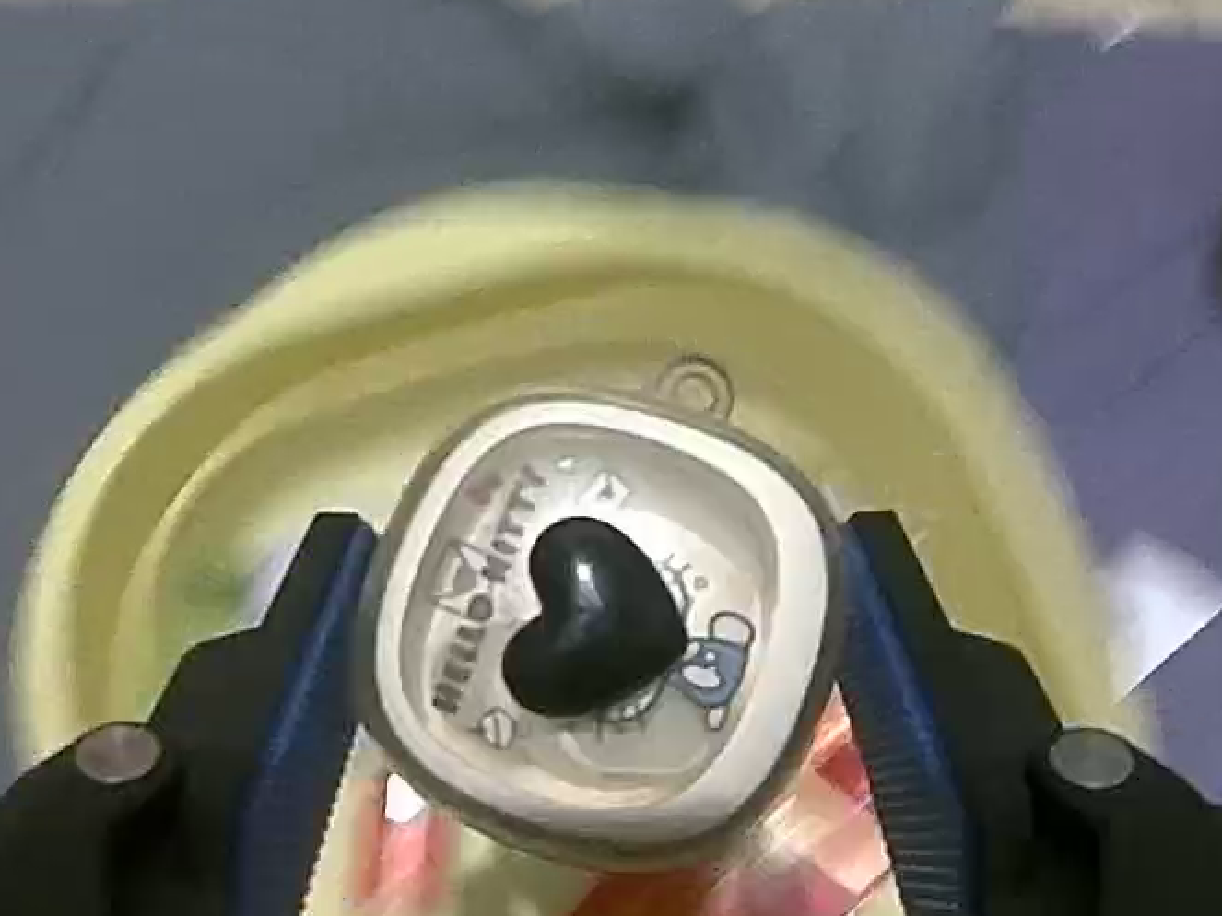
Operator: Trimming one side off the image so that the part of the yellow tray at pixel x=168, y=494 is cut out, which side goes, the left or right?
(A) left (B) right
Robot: (A)
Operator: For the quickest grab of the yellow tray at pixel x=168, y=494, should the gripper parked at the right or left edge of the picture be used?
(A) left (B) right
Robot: (A)
